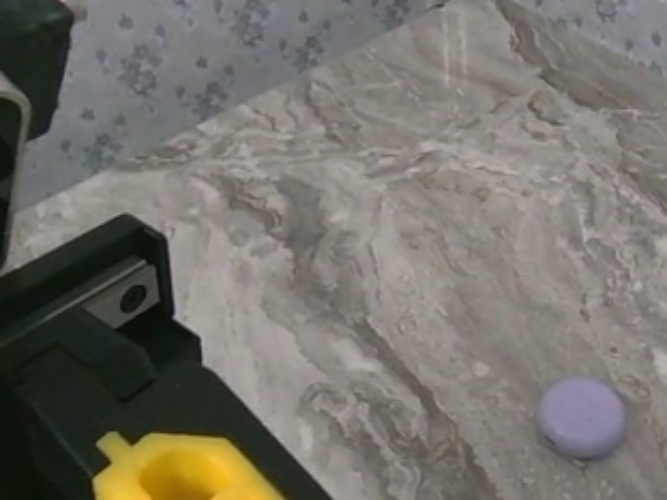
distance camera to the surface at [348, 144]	70 centimetres
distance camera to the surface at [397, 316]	56 centimetres
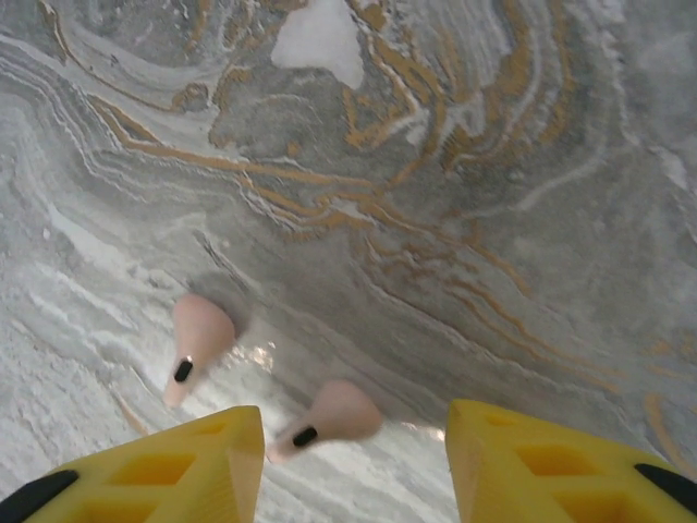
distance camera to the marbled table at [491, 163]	9 centimetres
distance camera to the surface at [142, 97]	10 centimetres
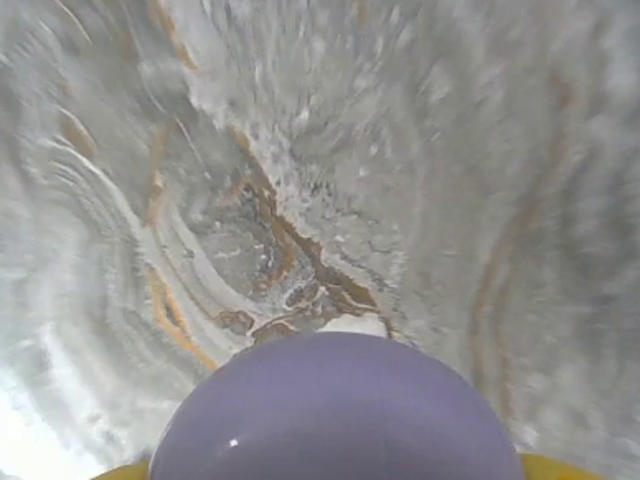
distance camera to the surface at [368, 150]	18 centimetres
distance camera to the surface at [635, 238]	18 centimetres
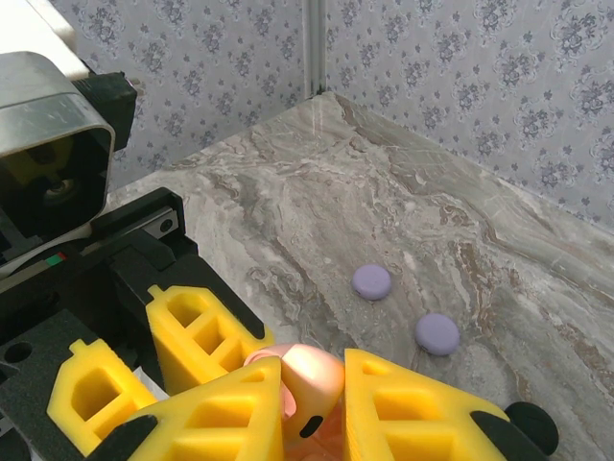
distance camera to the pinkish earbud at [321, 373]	8 centimetres
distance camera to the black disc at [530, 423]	36 centimetres
